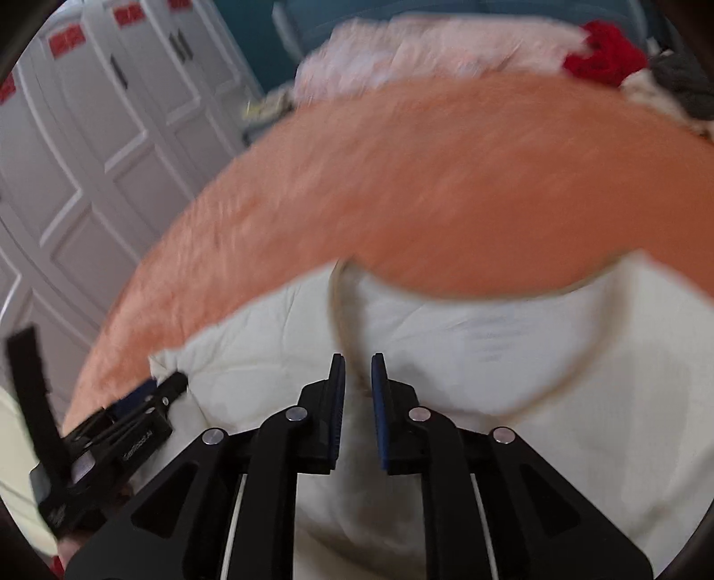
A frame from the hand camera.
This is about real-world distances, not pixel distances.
The point at column 494, row 367 and the point at column 167, row 364 sit about 24.3 cm from each other.
Measured from the camera, the point at column 232, row 122 is 124.7 cm away.
The point at column 211, row 184 and the point at column 232, row 122 are 106.1 cm apart.
The segment joining the point at column 381, row 482 and the point at column 508, row 365 has a length of 7.3 cm.
In camera coordinates, the point at column 211, row 184 has a depth of 55.6 cm.
When the point at column 167, row 364 and the point at column 508, row 365 are compared by camera distance, the farther is the point at column 167, row 364.
The point at column 381, row 482 has a depth from the camera of 9.1 cm.
